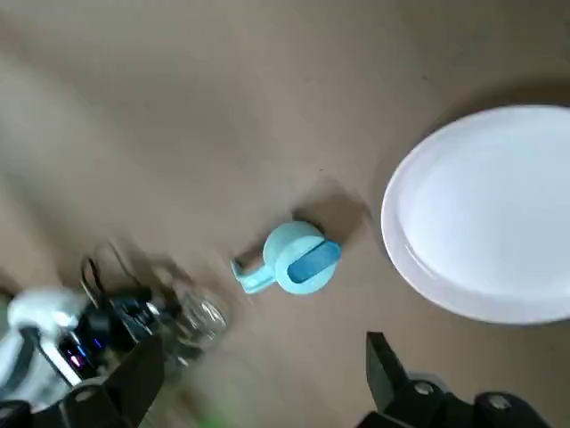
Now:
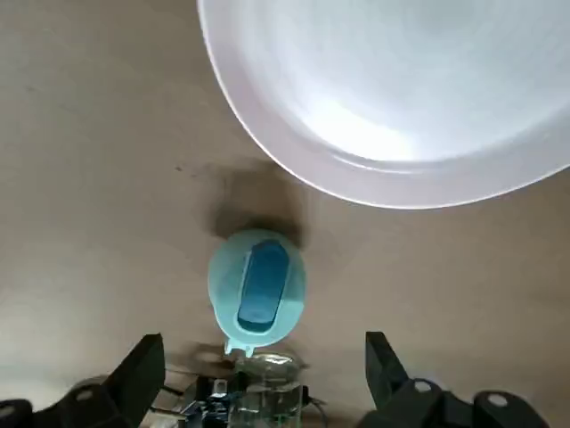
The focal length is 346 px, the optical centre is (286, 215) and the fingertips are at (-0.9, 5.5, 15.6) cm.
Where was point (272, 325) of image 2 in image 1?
[302, 282]
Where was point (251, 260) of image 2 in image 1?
[322, 243]
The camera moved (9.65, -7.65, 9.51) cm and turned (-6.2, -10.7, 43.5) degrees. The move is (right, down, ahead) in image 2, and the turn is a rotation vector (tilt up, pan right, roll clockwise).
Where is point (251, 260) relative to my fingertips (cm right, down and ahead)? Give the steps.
In image 1: (322, 243)
Lens distortion: small
With the camera's turn undone = (322, 243) rotated by (6.2, 10.7, -43.5) degrees = (379, 151)
Disparity in x = 379 − 251 = 128 px
Pixels from centre = 379 − 286 = 93 px
Depth = (focal length × move right − pixels from centre × move ahead) ÷ disparity = (346 × 9.65 − 93 × 9.51) ÷ 128 = (3338.9 − 884.43) ÷ 128 = 2454.47 ÷ 128 = 19.2 cm
Right of the camera = (x − centre x) × depth ÷ focal length = (251 − 286) × 19.2 ÷ 346 = -1.9 cm
Down from the camera = (y − centre y) × depth ÷ focal length = (260 − 215) × 19.2 ÷ 346 = 2.5 cm
From the fingertips = (right, down, depth) − fingertips = (-1.9, 2.5, 19.2) − (-0.9, 5.5, 15.6) = (-1.0, -3.0, 3.6) cm
Between the fingers? no
